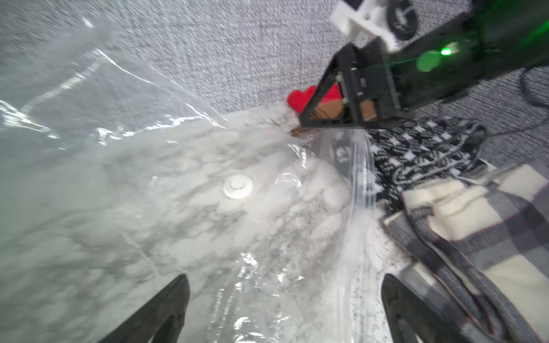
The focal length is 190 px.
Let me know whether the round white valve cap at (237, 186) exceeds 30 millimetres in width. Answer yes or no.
yes
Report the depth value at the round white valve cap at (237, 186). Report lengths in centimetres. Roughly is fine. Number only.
35
